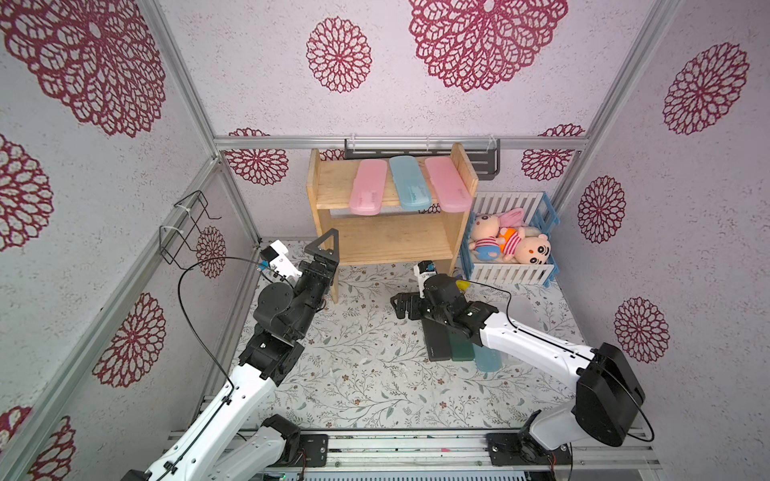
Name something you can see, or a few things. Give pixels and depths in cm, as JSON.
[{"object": "cartoon boy plush doll", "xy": [516, 247], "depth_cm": 105.1}, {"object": "white and blue toy crib", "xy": [541, 218], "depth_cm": 115.4}, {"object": "pink rabbit plush doll", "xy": [485, 245], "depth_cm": 107.0}, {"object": "aluminium base rail", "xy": [497, 455], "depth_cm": 74.1}]
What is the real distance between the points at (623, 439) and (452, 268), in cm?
58.1
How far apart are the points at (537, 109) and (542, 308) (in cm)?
63.7
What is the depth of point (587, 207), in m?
0.998
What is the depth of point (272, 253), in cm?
58.1
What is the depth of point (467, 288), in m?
1.059
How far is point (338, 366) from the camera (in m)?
0.897
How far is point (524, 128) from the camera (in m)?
0.946
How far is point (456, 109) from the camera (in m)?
0.896
